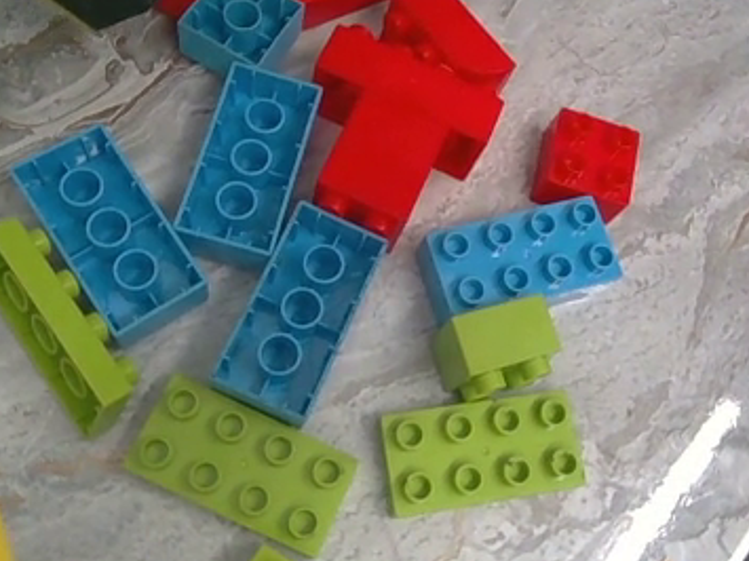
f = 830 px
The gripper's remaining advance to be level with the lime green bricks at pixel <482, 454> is 14.0 cm.
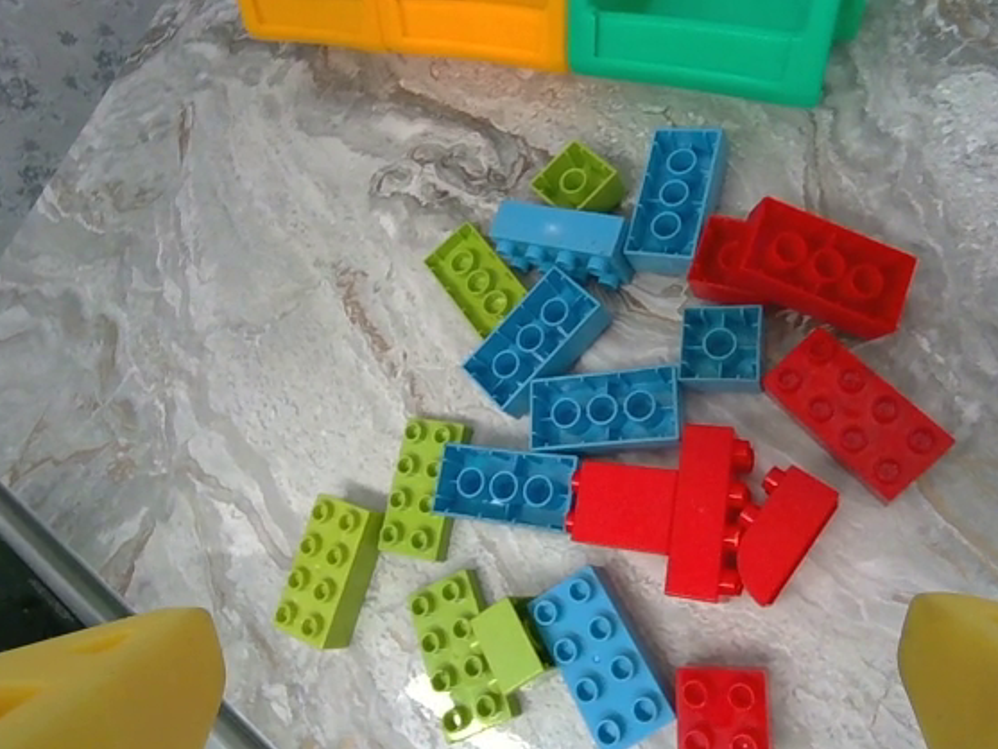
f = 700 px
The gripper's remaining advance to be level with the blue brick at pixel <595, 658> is 12.3 cm.
